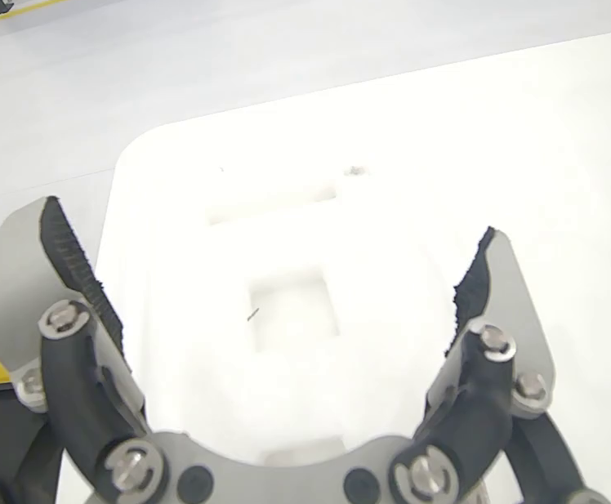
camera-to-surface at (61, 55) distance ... 69.9 inches
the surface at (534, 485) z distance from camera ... 3.2 inches
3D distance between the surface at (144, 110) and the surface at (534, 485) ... 63.9 inches
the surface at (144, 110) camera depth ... 56.5 inches
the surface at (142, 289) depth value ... 8.7 inches
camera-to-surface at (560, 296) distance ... 9.8 inches
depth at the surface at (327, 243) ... 9.6 inches
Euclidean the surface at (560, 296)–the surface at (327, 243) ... 5.8 inches
